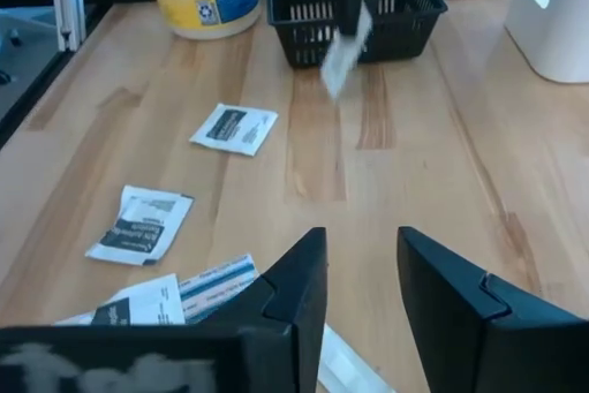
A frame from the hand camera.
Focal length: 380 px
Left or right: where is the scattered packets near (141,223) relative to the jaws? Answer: left
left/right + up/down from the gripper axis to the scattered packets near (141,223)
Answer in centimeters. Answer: 13.8 to the left / 5.5 down
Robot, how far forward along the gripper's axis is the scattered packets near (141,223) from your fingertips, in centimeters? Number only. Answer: 12.4
